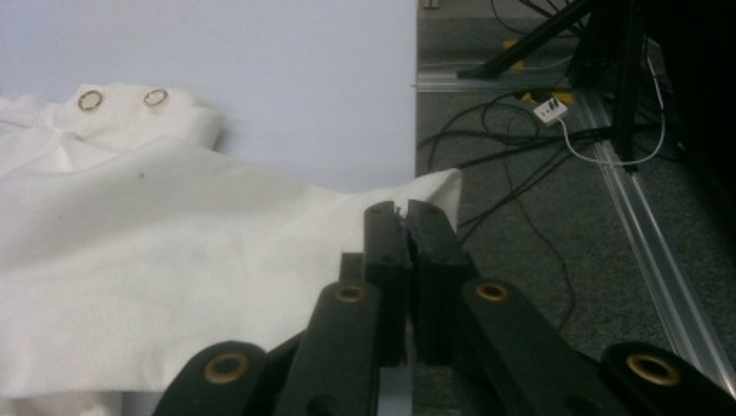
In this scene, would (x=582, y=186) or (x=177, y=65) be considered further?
(x=582, y=186)

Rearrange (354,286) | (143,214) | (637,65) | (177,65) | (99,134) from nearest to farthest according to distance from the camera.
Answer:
(354,286)
(143,214)
(99,134)
(177,65)
(637,65)

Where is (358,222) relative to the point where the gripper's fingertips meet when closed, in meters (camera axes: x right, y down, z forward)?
(-0.012, -0.004, 0.016)

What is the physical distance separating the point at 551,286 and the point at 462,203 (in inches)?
11.33

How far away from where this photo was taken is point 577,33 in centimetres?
119.5

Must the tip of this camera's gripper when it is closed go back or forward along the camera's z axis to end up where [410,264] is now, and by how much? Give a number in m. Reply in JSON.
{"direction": "back", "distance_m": 0.034}

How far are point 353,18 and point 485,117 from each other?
99.1 cm

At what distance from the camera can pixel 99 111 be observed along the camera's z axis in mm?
187

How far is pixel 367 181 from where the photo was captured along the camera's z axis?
16.5 cm

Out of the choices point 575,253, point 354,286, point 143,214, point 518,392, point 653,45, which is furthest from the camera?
point 653,45

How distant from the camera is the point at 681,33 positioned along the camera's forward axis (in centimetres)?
91.9

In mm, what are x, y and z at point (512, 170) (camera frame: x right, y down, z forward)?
(401, -108, 1033)

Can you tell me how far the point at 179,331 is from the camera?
125 millimetres

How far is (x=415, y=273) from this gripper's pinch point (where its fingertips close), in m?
0.031

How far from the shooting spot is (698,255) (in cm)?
86.9

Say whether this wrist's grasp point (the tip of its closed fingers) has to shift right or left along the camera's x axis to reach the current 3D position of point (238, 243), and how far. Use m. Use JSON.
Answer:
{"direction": "left", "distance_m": 0.059}

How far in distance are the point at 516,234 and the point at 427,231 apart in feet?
2.988

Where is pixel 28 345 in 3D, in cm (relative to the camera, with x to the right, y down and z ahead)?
(-11.3, 4.5, 12.5)

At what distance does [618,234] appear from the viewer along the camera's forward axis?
35.73 inches

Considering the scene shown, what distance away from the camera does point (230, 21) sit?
253 mm

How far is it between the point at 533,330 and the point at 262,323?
0.080m

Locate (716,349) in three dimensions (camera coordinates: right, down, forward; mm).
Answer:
(706, 282, 757)

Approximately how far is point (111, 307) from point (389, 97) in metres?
0.153

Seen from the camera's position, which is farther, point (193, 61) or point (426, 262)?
point (193, 61)

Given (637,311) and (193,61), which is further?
(637,311)

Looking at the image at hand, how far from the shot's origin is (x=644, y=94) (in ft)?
3.569

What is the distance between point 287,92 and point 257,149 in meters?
0.044
